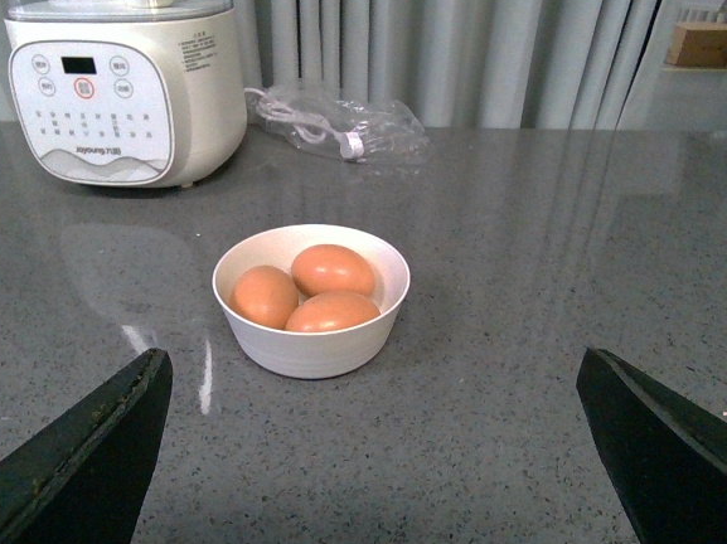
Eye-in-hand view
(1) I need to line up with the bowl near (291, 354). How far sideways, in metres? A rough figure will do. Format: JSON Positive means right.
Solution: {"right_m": -0.03}
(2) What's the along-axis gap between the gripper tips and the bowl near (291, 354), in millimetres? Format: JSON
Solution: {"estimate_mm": 129}
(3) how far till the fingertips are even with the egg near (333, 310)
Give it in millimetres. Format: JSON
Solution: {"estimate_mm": 147}
